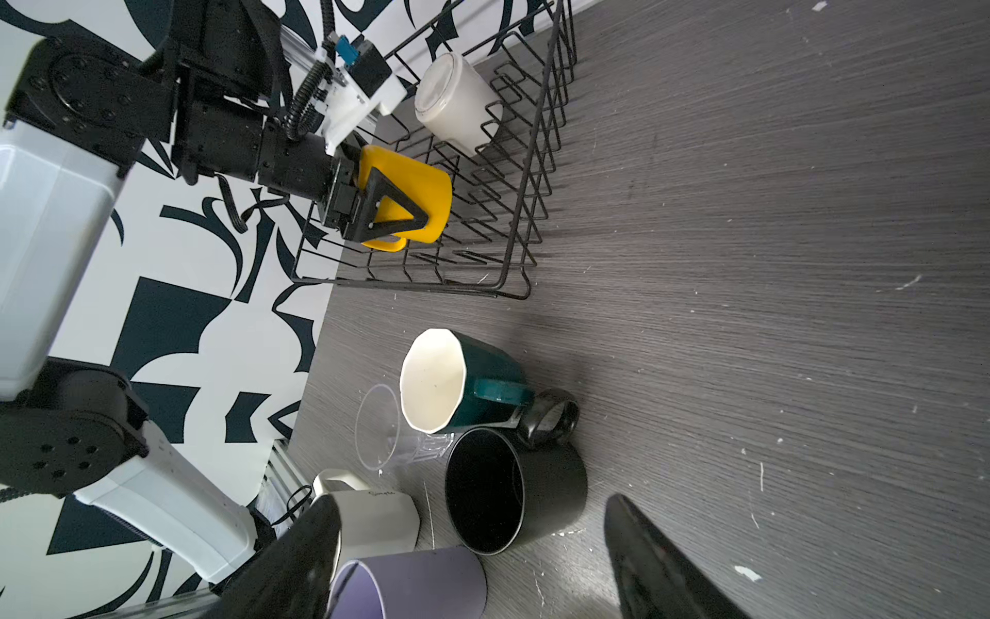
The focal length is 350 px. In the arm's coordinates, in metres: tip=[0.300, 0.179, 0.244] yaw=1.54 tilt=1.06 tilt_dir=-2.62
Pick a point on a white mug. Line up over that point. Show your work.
White mug: at (379, 519)
Where the gripper would land: (695, 481)
Offset right in the image ≈ -0.292 m
Offset up in the image ≈ -0.044 m
Image right, in the arm's axes = (cos(yaw), sin(yaw)) = (cos(1.54), sin(1.54)) = (0.031, 1.000)
Image up, in the arm's axes = (-sin(yaw), cos(yaw)) = (-1.000, 0.031)
Move = offset right · image right + offset up · image up = -0.292 · (0.031, 1.000) + (-0.044) · (-1.000, 0.031) = (0.035, -0.293) m
New position = tip + move = (0.300, 0.179) + (0.035, -0.293) = (0.335, -0.114) m
Distance to move = √(0.035² + (-0.293)²) = 0.295 m
Lined up already (within 0.02 m)? 0.295 ≥ 0.02, so no
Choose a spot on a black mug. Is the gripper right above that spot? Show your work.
Black mug: at (524, 512)
Where the gripper would land: (695, 481)
Offset right in the image ≈ -0.084 m
Offset up in the image ≈ -0.019 m
Image right, in the arm's axes = (cos(yaw), sin(yaw)) = (cos(1.54), sin(1.54)) = (0.031, 1.000)
Image up, in the arm's axes = (-sin(yaw), cos(yaw)) = (-1.000, 0.031)
Move = offset right · image right + offset up · image up = -0.084 · (0.031, 1.000) + (-0.019) · (-1.000, 0.031) = (0.016, -0.085) m
New position = tip + move = (0.300, 0.179) + (0.016, -0.085) = (0.316, 0.094) m
Distance to move = √(0.016² + (-0.085)²) = 0.086 m
Lined up (within 0.02 m)? 0.086 ≥ 0.02, so no
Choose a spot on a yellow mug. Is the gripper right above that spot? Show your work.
Yellow mug: at (424, 183)
Where the gripper would land: (695, 481)
Offset right in the image ≈ -0.170 m
Offset up in the image ≈ 0.265 m
Image right, in the arm's axes = (cos(yaw), sin(yaw)) = (cos(1.54), sin(1.54)) = (0.031, 1.000)
Image up, in the arm's axes = (-sin(yaw), cos(yaw)) = (-1.000, 0.031)
Move = offset right · image right + offset up · image up = -0.170 · (0.031, 1.000) + 0.265 · (-1.000, 0.031) = (-0.270, -0.162) m
New position = tip + move = (0.300, 0.179) + (-0.270, -0.162) = (0.030, 0.017) m
Distance to move = √((-0.270)² + (-0.162)²) = 0.315 m
Lined up (within 0.02 m)? 0.315 ≥ 0.02, so no
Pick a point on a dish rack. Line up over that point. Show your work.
Dish rack: at (479, 259)
Where the gripper would land: (695, 481)
Offset right in the image ≈ -0.197 m
Offset up in the image ≈ 0.239 m
Image right, in the arm's axes = (cos(yaw), sin(yaw)) = (cos(1.54), sin(1.54)) = (0.031, 1.000)
Image up, in the arm's axes = (-sin(yaw), cos(yaw)) = (-1.000, 0.031)
Move = offset right · image right + offset up · image up = -0.197 · (0.031, 1.000) + 0.239 · (-1.000, 0.031) = (-0.245, -0.190) m
New position = tip + move = (0.300, 0.179) + (-0.245, -0.190) = (0.055, -0.011) m
Distance to move = √((-0.245)² + (-0.190)²) = 0.310 m
Lined up already (within 0.02 m)? 0.310 ≥ 0.02, so no
